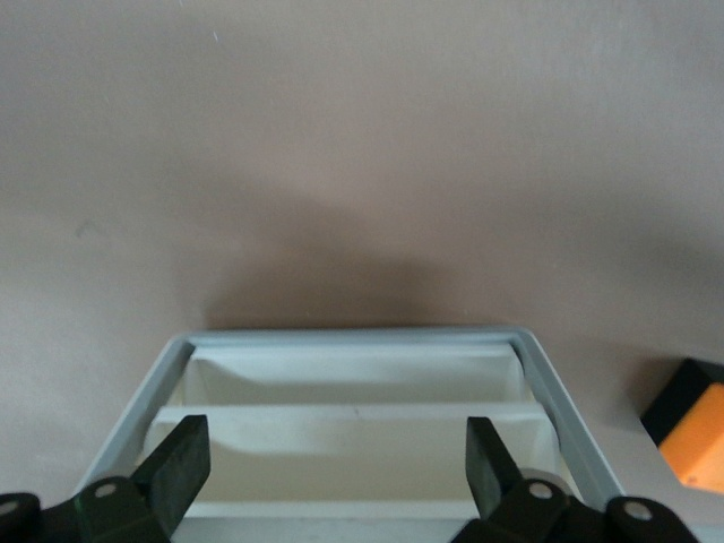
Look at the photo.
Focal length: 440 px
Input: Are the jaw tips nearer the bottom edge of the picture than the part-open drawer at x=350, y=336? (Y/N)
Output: Y
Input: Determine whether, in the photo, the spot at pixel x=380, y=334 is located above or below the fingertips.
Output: above
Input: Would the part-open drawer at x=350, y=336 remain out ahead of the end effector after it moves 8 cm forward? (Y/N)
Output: Y
